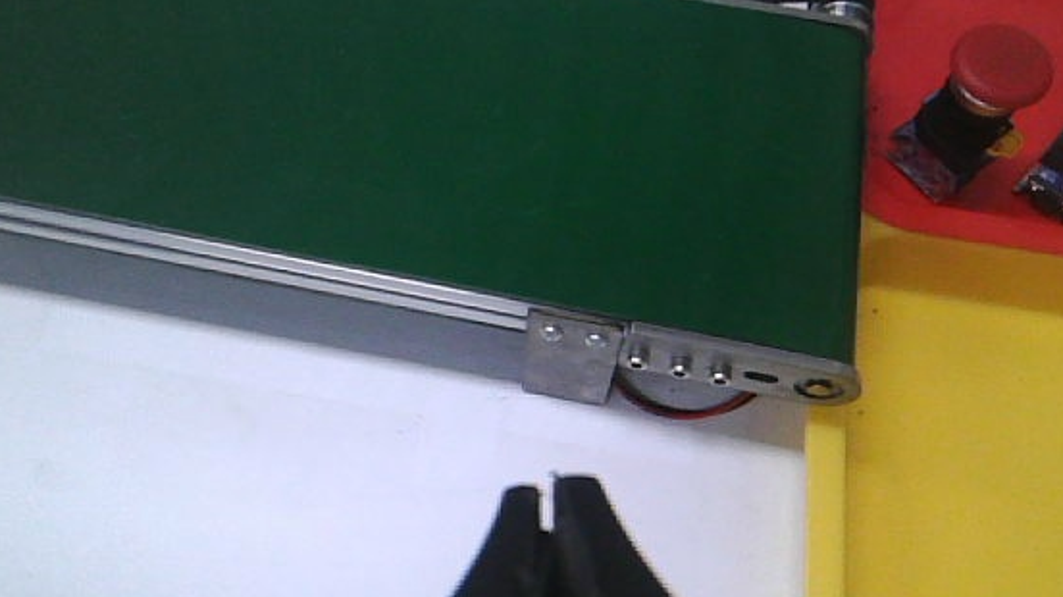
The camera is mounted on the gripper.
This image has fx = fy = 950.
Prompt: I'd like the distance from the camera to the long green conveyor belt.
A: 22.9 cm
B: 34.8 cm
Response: B

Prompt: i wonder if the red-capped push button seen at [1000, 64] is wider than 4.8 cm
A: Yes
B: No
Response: B

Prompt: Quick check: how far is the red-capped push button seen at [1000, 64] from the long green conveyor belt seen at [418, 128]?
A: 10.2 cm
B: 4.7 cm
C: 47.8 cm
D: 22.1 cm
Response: D

